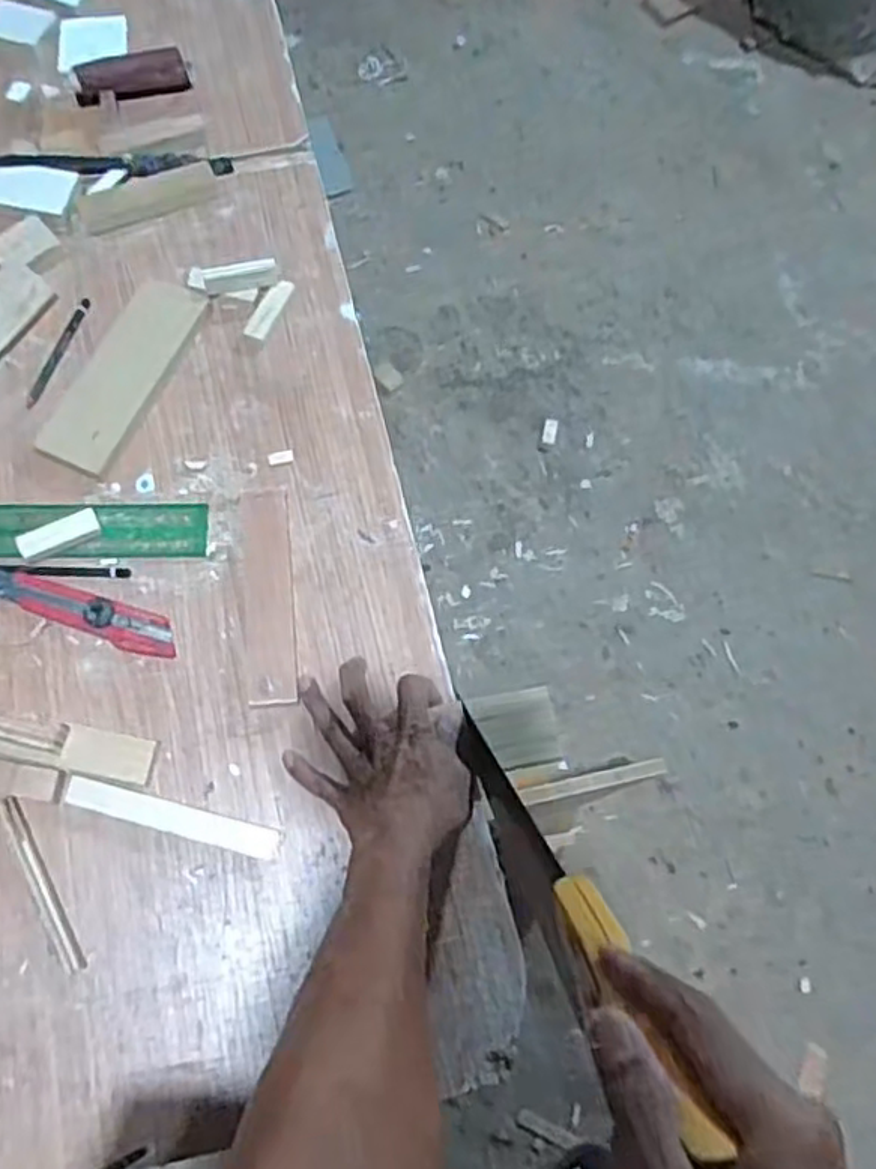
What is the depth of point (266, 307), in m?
0.716
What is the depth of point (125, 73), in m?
0.802
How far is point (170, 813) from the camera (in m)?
0.574
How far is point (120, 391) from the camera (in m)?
0.712
